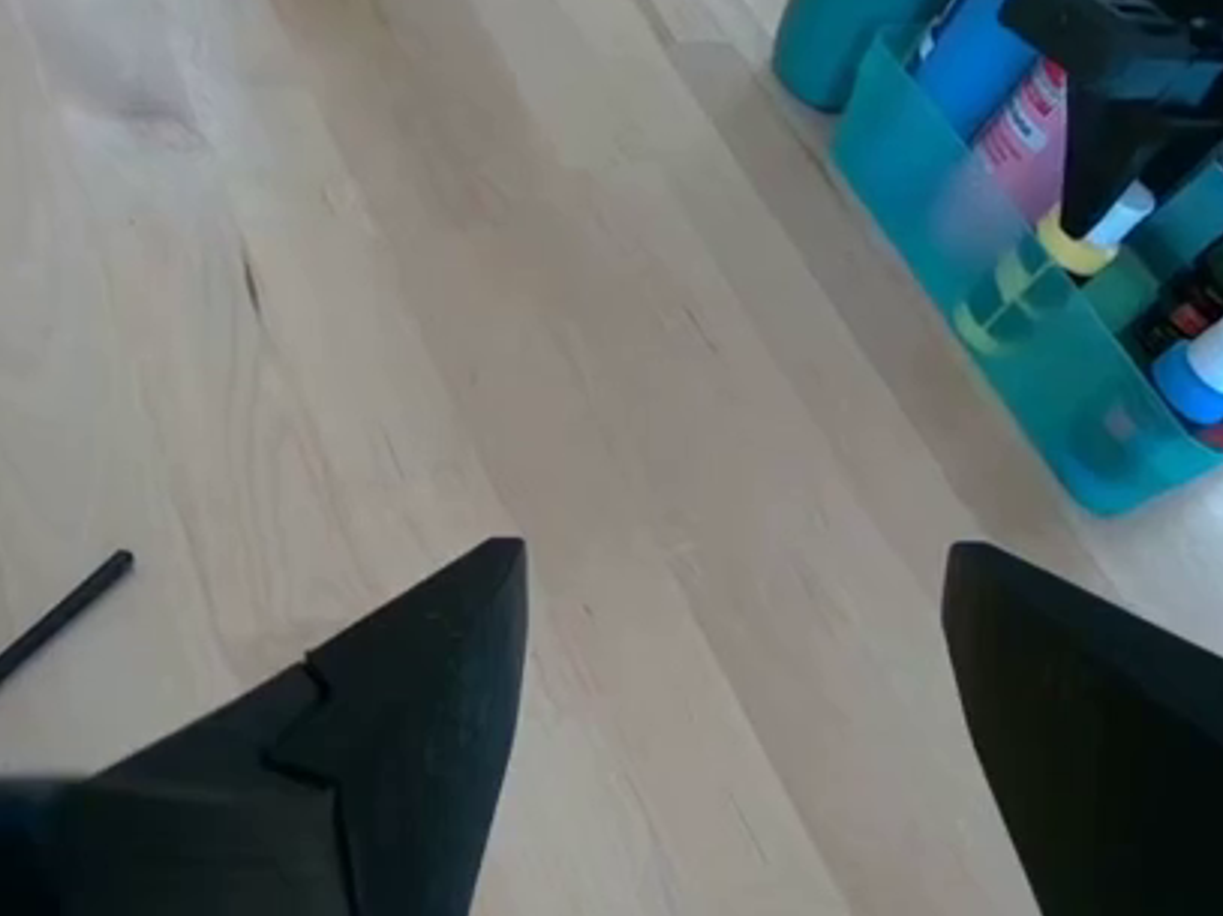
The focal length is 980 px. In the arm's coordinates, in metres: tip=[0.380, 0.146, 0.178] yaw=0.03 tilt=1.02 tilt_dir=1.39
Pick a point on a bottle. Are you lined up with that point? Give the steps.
Bottle: pixel (972, 61)
Going straight down, the gripper lands at: (464, 891)
Error right in the picture ≈ 0.175 m
Error up in the picture ≈ 0.337 m
Picture right, in the arm's axes = (cos(yaw), sin(yaw)) = (cos(0.03), sin(0.03)) = (1.000, 0.030)
Picture up, in the arm's axes = (-sin(yaw), cos(yaw)) = (-0.030, 1.000)
Move = error right * picture right + error up * picture up = 0.175 * (1.000, 0.030) + 0.337 * (-0.030, 1.000) = (0.165, 0.342) m
Goal = tip + move = (0.380, 0.146) + (0.165, 0.342) = (0.545, 0.488) m
Distance to move = sqrt(0.165^2 + 0.342^2) = 0.380 m
Lined up (within 0.02 m)? 0.380 >= 0.02, so no
